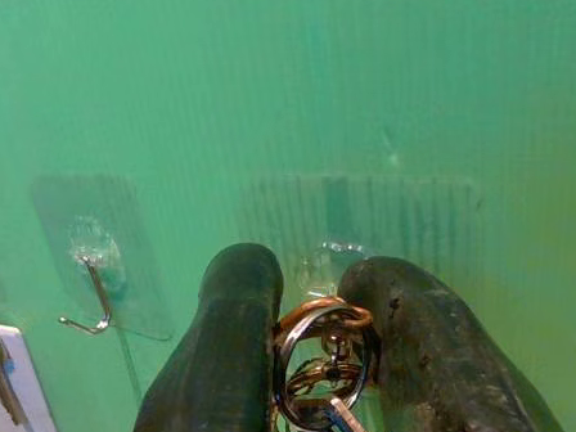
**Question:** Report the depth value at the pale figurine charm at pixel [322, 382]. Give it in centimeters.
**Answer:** I'd say 9.9 cm.

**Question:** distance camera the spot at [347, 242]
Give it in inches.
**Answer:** Roughly 4.5 in from the viewpoint.

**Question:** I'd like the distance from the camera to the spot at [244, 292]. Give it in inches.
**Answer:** The camera is 3.4 in from the spot at [244, 292].

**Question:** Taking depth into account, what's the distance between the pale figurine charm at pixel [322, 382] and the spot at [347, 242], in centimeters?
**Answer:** About 3.2 cm, straight-line.

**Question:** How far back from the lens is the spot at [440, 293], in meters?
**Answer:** Looks like 0.091 m.

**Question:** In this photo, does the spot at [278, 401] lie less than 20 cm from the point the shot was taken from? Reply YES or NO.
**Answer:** YES

